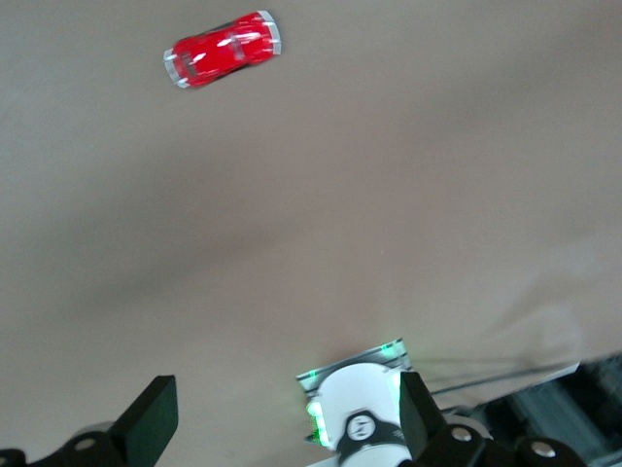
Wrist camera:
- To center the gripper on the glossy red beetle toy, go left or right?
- left
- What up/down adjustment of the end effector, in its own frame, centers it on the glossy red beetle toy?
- up by 8.9 inches
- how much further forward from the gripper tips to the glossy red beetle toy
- roughly 9.4 inches
